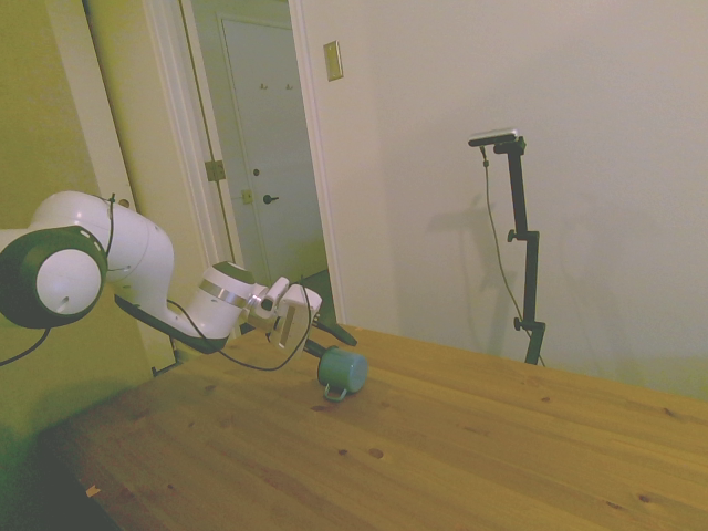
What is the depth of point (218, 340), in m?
0.818
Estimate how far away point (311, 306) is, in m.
0.854
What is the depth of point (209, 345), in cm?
80.7
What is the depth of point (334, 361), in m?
0.938
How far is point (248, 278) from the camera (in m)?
0.841
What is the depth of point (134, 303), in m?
0.659
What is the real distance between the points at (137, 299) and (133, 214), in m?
0.127
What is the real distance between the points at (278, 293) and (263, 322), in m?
0.078
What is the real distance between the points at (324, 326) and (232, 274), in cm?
21.0
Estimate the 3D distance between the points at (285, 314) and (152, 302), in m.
0.288
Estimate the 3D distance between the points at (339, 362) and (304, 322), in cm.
12.4
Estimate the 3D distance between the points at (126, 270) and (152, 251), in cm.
4.2
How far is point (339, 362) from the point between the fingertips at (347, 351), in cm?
3.6
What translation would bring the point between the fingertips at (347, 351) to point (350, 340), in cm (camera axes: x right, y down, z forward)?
0.5, -2.9, -3.0
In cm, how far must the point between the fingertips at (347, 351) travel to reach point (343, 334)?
5.0
